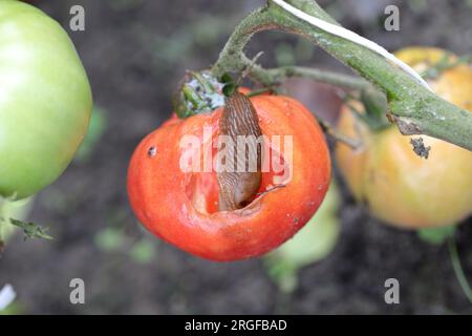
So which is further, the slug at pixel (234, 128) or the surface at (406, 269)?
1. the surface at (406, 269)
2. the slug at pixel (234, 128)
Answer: 1. the surface at (406, 269)
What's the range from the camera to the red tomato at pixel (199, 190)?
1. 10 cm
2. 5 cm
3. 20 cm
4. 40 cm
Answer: 4. 40 cm
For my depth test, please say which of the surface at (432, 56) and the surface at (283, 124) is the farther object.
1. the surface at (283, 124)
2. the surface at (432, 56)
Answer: 2. the surface at (432, 56)
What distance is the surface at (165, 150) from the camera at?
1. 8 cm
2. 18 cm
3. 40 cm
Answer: 3. 40 cm
